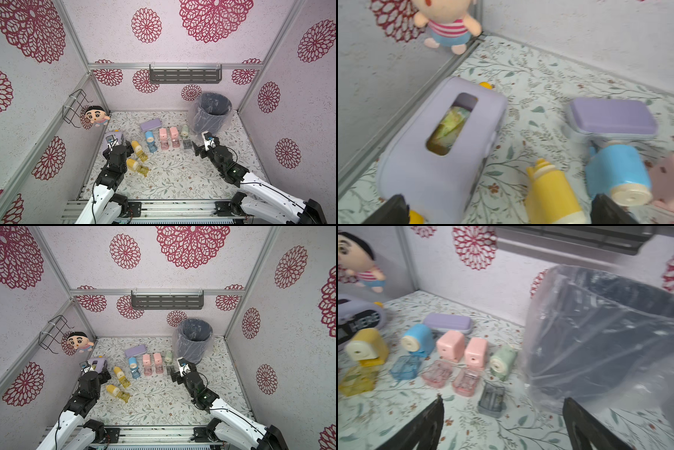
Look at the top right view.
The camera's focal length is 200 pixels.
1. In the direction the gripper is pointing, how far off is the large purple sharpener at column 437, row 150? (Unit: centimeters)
12.4
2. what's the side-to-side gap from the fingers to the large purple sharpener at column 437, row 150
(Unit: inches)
left 3.3
